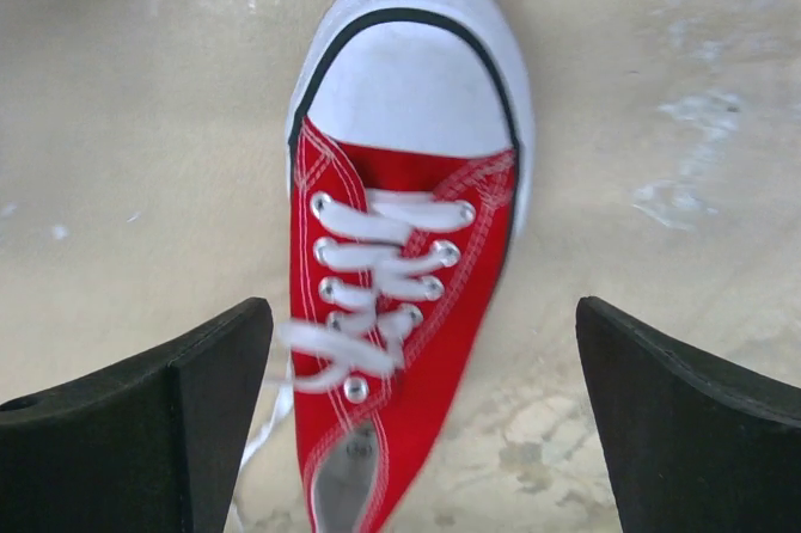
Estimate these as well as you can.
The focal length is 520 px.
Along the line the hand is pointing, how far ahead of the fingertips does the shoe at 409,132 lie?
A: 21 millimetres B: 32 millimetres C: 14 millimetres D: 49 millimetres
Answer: D
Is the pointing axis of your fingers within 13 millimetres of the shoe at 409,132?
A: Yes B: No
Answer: B
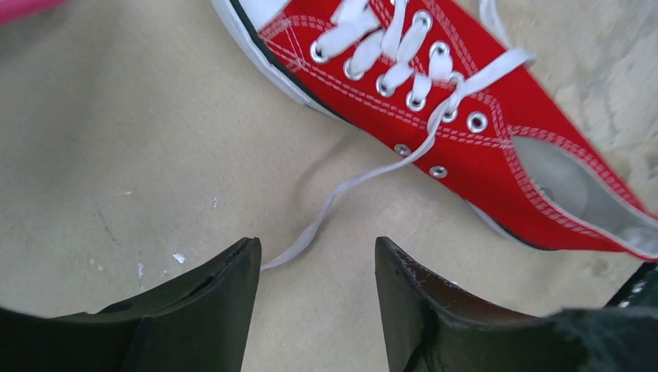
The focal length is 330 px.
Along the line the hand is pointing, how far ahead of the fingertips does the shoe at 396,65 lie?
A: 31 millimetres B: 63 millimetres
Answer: B
